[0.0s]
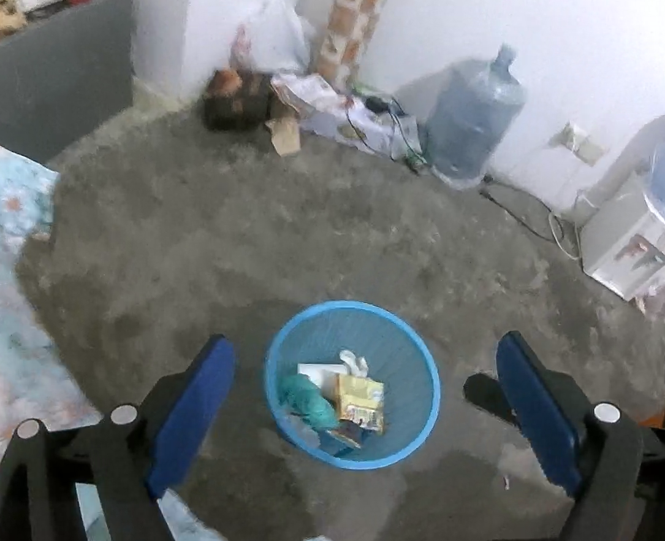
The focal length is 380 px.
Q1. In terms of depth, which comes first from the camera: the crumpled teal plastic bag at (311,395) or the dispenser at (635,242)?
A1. The crumpled teal plastic bag

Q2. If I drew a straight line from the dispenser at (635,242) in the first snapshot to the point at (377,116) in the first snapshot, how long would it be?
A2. 969 mm

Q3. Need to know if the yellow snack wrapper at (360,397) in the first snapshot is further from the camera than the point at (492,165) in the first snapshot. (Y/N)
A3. N

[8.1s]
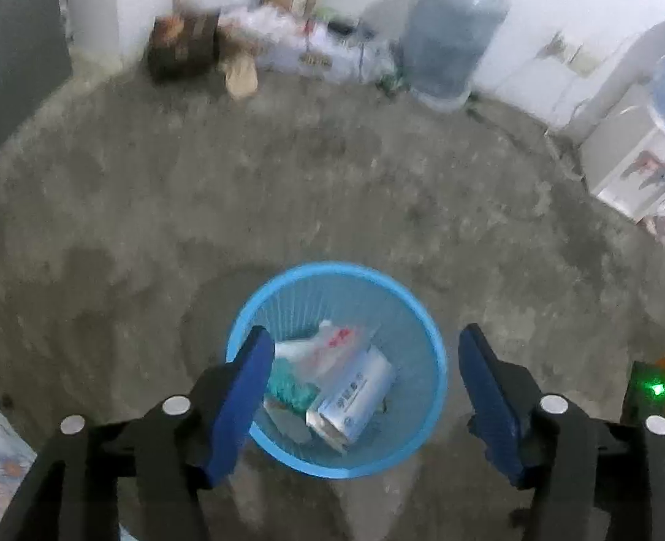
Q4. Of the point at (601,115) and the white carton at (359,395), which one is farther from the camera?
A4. The point at (601,115)

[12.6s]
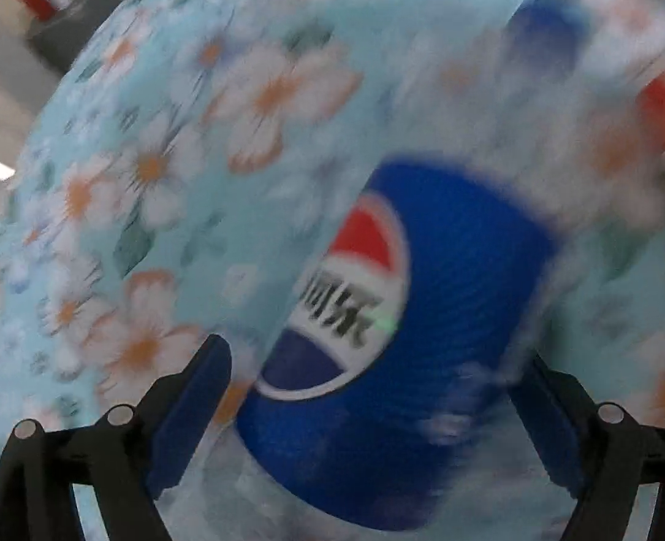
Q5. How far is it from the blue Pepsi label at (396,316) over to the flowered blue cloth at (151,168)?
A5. 152 mm

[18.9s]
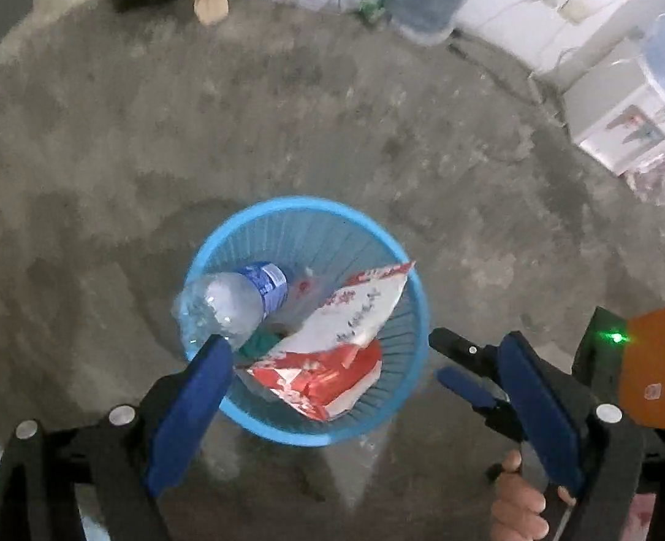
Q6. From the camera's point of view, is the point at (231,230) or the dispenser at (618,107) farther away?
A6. The dispenser at (618,107)

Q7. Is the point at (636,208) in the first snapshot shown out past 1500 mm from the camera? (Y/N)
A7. N

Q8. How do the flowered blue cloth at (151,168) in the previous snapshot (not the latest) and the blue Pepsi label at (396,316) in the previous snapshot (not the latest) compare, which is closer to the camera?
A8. The blue Pepsi label

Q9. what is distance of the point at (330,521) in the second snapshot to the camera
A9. 501 mm

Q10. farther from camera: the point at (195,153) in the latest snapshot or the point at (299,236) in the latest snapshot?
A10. The point at (195,153) in the latest snapshot

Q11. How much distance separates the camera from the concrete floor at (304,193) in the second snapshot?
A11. 770 mm

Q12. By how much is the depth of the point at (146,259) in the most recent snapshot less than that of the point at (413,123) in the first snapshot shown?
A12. 644 mm

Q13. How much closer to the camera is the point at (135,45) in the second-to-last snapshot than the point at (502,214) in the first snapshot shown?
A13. 980 mm

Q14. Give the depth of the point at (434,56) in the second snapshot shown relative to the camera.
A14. 898 mm

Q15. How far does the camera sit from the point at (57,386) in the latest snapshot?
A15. 437 mm

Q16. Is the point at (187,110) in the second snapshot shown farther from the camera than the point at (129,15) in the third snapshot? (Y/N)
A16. Y

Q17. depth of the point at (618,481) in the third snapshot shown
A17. 46 mm

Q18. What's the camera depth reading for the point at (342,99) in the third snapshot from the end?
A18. 934 mm

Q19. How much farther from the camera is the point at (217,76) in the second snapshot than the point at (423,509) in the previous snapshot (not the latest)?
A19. 825 mm

